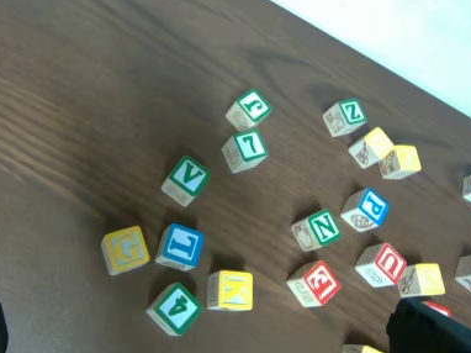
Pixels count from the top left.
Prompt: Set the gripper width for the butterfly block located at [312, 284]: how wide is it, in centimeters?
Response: Around 3.9 centimeters

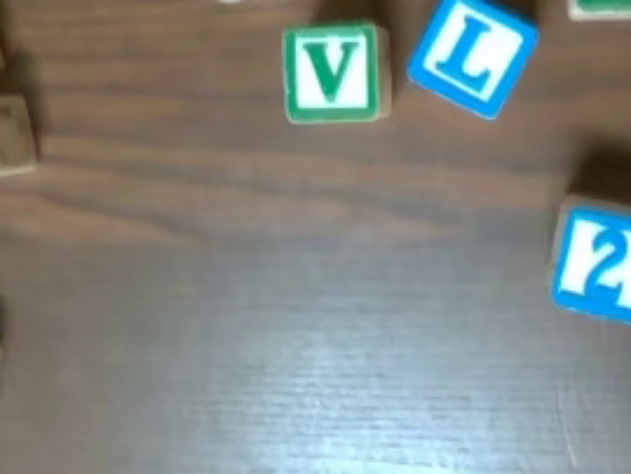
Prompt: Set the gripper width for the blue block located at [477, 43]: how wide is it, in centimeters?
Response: Around 3.0 centimeters

